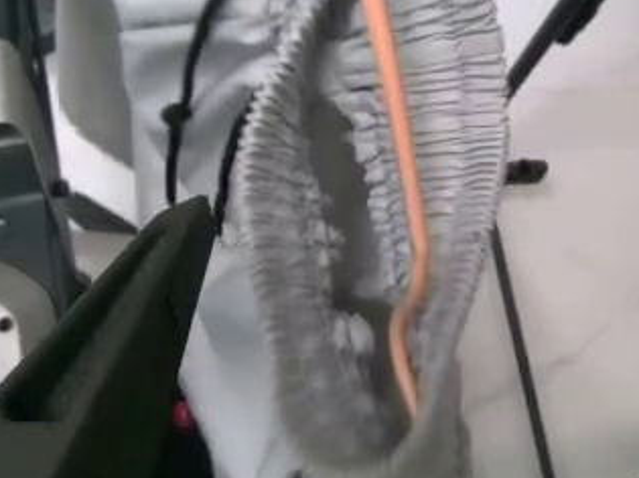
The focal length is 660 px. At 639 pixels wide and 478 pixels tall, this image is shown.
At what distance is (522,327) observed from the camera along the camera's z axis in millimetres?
1135

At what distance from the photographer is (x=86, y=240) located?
33.26 inches

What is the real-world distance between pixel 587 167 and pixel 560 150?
6.3 centimetres

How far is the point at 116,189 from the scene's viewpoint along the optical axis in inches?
43.82

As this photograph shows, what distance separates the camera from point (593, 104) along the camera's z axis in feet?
4.235

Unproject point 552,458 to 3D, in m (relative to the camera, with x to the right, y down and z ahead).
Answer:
(0.399, 0.376, 1.073)

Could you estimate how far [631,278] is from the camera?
118.4cm

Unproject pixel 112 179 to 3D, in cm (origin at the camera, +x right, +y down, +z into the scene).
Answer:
(-32.9, -9.8, 111.7)

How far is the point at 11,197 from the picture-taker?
1.242 ft

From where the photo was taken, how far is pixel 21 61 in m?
0.387

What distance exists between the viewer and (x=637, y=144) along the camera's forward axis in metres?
1.277

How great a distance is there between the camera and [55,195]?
1.307 ft

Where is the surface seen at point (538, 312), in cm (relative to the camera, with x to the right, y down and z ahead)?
(39.8, 13.4, 114.5)
